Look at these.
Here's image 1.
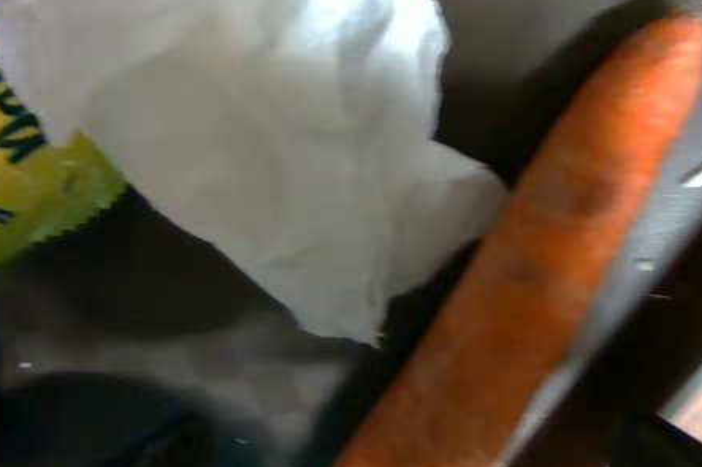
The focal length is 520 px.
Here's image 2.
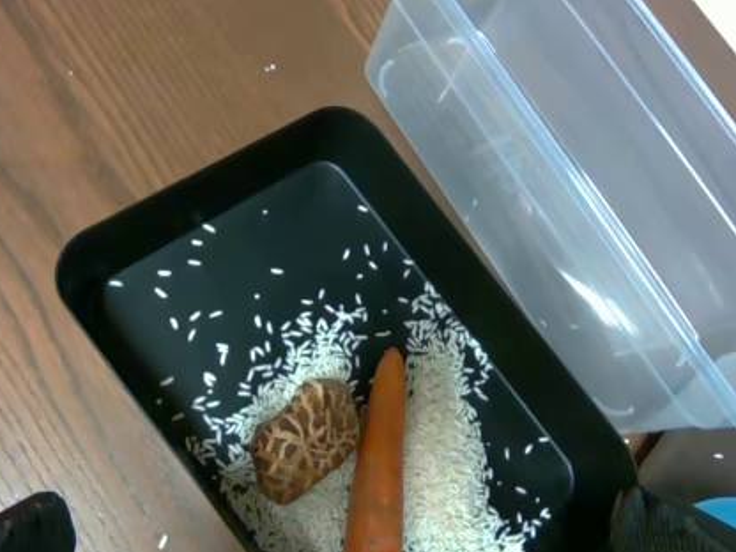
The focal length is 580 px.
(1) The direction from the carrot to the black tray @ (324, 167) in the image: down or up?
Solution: Up.
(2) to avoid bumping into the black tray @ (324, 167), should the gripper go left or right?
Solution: Right.
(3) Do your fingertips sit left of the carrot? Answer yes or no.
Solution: Yes.
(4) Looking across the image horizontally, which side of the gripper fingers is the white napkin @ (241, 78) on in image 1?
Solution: Left.
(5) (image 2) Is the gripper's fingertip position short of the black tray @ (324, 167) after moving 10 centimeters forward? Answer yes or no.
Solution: Yes.
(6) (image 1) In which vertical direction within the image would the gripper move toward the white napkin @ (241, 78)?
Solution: Up.
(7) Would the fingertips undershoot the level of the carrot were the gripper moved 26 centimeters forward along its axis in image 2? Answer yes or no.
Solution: No.
